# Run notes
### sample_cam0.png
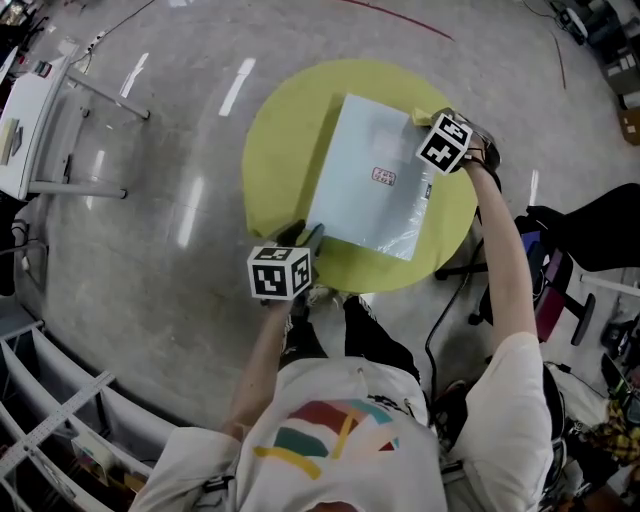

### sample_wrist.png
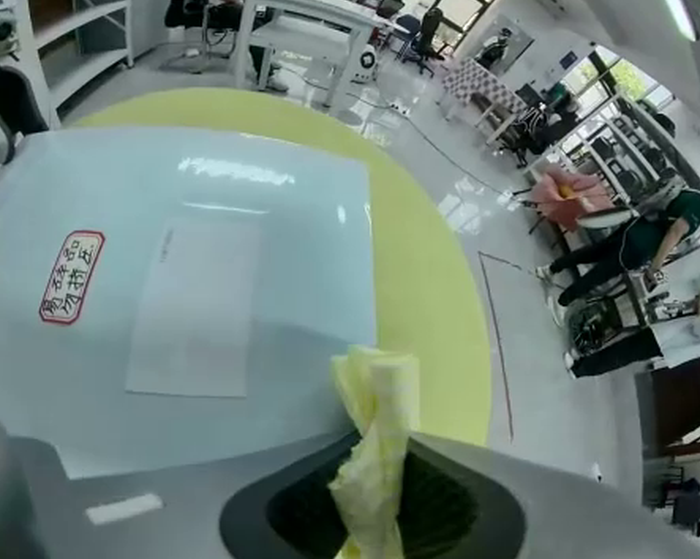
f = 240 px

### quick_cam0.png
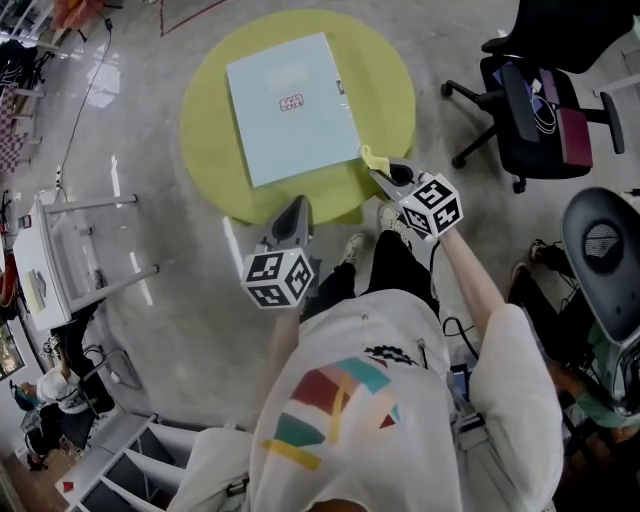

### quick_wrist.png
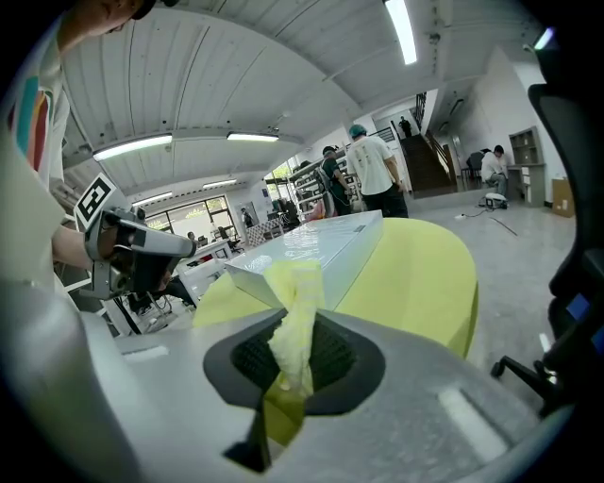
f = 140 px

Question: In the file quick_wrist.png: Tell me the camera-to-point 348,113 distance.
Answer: 2.71 m.

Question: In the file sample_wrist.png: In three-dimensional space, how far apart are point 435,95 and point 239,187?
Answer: 4.08 m.

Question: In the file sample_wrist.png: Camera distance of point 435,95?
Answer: 2.97 m.

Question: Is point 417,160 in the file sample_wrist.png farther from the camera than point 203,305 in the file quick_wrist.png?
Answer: Yes.

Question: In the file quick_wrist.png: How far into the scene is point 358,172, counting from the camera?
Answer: 1.50 m.

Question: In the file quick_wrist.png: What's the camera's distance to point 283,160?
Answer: 4.44 m.

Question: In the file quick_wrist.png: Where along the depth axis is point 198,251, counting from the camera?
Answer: 1.14 m.

